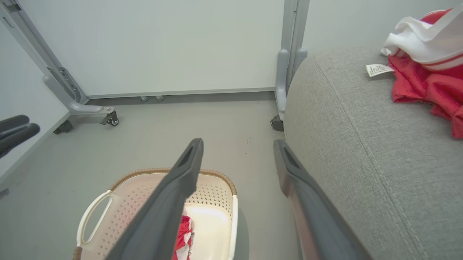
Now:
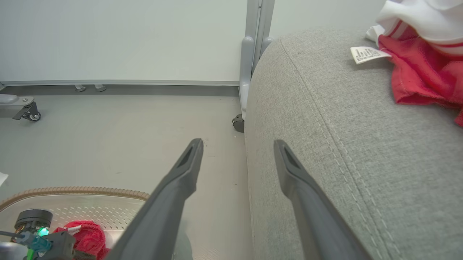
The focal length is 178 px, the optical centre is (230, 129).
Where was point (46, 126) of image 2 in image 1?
[124, 129]
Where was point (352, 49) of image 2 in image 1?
[367, 66]
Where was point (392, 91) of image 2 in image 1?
[392, 95]
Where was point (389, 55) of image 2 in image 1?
[393, 70]
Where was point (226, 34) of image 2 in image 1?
[264, 48]
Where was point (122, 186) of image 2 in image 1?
hidden
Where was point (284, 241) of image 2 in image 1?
[323, 188]
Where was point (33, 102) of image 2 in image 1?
[114, 111]
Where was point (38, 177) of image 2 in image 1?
[125, 166]
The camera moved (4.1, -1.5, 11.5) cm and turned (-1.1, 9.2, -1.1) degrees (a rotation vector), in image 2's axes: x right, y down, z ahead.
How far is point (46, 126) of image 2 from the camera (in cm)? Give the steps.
Same point in image 1: (124, 129)
Lens distortion: too large to triangulate
Depth ~ 59.3 cm
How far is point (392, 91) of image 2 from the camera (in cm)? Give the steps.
Same point in image 1: (392, 95)
Lens distortion: too large to triangulate
Depth ~ 15.0 cm
